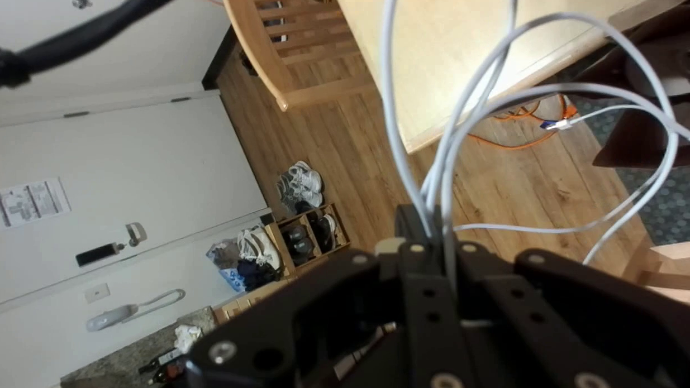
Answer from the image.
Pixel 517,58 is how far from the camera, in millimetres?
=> 607
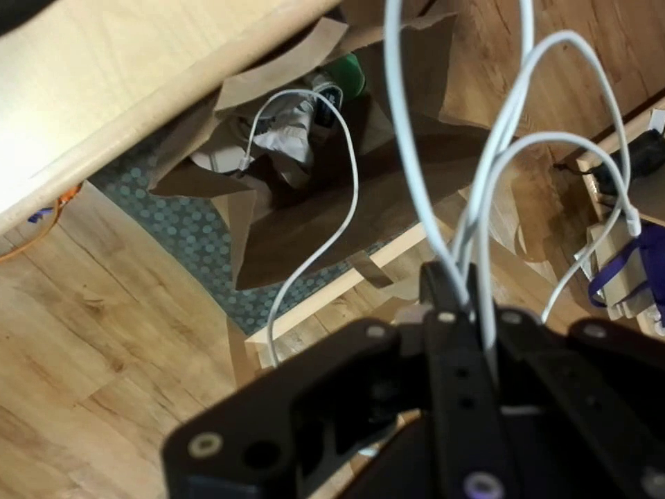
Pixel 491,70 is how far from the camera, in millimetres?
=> 1308
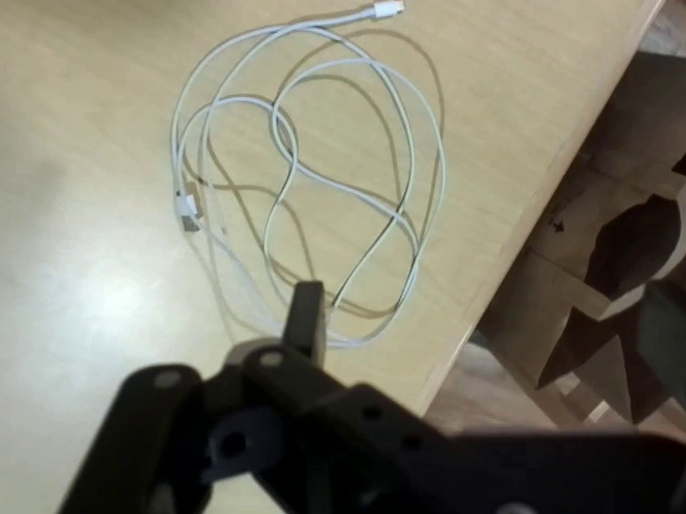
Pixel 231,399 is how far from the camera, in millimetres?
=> 114
